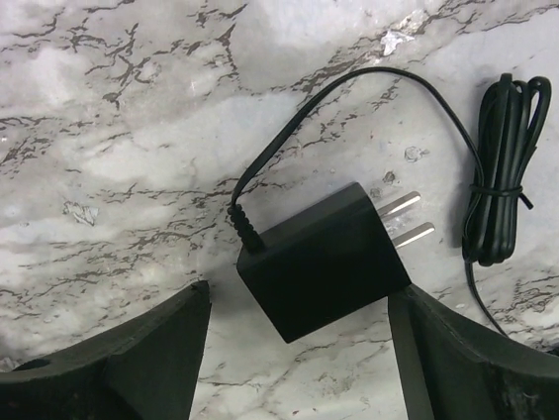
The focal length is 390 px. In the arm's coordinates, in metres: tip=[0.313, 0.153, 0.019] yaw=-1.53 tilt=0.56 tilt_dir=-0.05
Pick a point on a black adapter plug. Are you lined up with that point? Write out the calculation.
Black adapter plug: pixel (328, 262)
Where the gripper would land: (304, 291)
Offset right in the picture ~ 0.009 m
Offset up in the picture ~ 0.018 m
Picture right, in the arm's axes = (cos(yaw), sin(yaw)) = (cos(-1.53), sin(-1.53)) = (0.041, -0.999)
Picture up, in the arm's axes = (-sin(yaw), cos(yaw)) = (0.999, 0.041)
Move = offset right * picture right + offset up * picture up = 0.009 * (0.041, -0.999) + 0.018 * (0.999, 0.041) = (0.018, -0.008) m
Goal = tip + move = (0.313, 0.153) + (0.018, -0.008) = (0.331, 0.145) m
Distance to move = sqrt(0.018**2 + (-0.008)**2) = 0.01970 m
Lined up (within 0.02 m)? 0.01970 < 0.02, so yes
